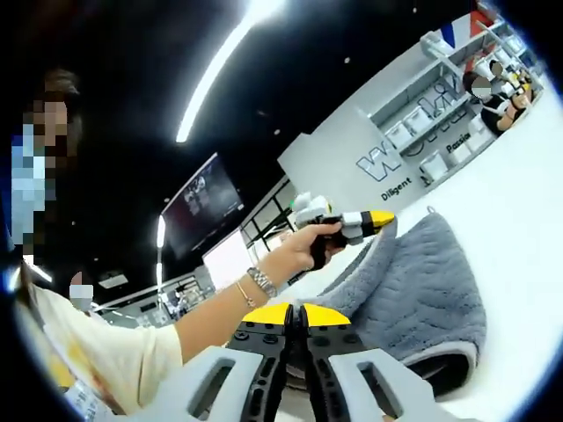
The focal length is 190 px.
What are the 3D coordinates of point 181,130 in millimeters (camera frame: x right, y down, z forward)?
(-1185, -959, 1560)

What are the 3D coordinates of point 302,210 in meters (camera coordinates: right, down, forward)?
(0.018, -0.019, 0.356)

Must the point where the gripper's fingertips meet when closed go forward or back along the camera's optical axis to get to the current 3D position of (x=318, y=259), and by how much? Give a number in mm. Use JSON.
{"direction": "forward", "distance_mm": 201}

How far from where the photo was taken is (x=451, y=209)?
316mm

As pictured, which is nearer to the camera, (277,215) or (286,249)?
(286,249)

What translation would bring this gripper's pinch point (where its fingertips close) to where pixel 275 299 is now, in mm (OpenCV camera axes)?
(-79, 262, 571)

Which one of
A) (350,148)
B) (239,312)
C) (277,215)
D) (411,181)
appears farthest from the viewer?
(277,215)

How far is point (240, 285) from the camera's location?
10.18 inches

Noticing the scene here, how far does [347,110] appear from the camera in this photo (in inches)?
101.95

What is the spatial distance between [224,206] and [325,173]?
7.847 feet

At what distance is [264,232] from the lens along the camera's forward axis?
5067mm

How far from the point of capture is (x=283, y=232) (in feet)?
15.318

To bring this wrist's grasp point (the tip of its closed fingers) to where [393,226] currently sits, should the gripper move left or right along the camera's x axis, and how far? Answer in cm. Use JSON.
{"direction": "right", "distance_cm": 16.5}

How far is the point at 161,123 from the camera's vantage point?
1.486 m

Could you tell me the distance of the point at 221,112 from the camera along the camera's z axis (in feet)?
6.286

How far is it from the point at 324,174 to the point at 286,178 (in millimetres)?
1457

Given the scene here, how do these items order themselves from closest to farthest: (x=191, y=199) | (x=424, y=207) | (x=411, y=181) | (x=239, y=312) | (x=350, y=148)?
(x=239, y=312) < (x=424, y=207) < (x=191, y=199) < (x=411, y=181) < (x=350, y=148)

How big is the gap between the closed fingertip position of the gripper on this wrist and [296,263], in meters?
0.167

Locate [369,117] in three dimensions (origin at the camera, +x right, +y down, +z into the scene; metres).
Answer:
(0.920, -1.242, 1.862)

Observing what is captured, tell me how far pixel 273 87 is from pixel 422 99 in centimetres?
217.1

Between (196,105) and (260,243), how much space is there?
13.911 ft

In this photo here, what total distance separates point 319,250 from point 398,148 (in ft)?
6.645

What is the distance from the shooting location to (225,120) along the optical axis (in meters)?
2.069

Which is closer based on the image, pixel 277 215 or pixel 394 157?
pixel 394 157

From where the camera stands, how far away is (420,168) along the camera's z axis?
6.905 ft

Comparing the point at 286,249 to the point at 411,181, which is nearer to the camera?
the point at 286,249

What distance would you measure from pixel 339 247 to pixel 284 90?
2485 millimetres
